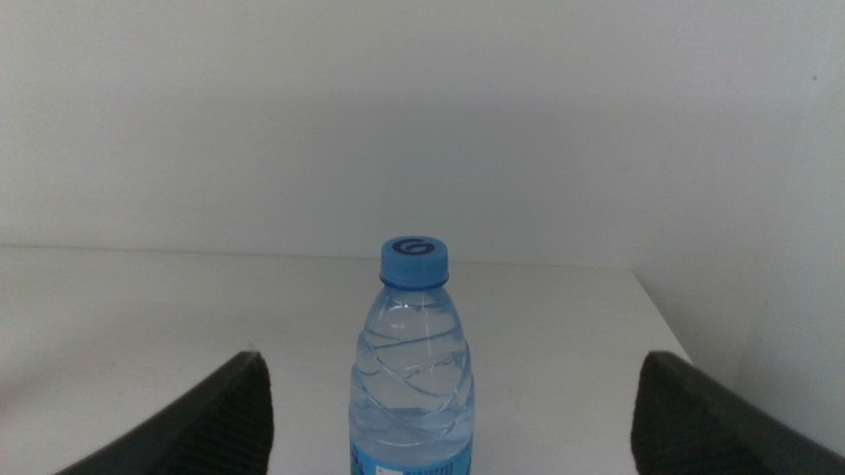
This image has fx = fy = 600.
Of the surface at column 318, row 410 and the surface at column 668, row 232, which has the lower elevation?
the surface at column 318, row 410
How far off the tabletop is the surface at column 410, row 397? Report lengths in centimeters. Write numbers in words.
nine centimetres
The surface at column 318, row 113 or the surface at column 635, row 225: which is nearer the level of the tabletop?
the surface at column 635, row 225
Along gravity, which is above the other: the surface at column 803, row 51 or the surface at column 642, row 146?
the surface at column 803, row 51
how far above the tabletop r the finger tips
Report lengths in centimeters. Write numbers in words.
nineteen centimetres
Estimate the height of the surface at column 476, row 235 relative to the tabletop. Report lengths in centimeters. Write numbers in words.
three centimetres
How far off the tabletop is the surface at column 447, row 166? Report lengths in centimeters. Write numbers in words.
eleven centimetres
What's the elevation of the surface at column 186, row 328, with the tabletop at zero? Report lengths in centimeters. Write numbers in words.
zero centimetres
